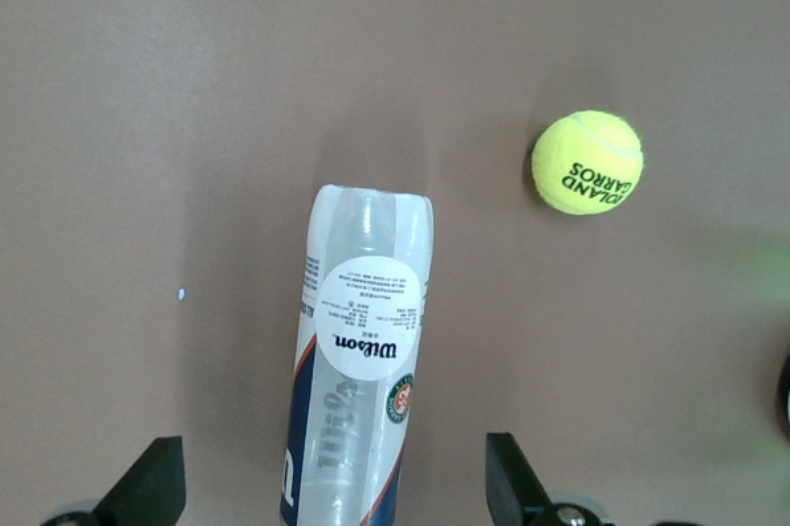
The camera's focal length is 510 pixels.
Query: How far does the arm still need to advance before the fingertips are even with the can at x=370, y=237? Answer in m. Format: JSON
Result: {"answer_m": 0.120}
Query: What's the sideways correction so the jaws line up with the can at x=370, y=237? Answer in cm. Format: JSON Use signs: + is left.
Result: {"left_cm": -1.3}
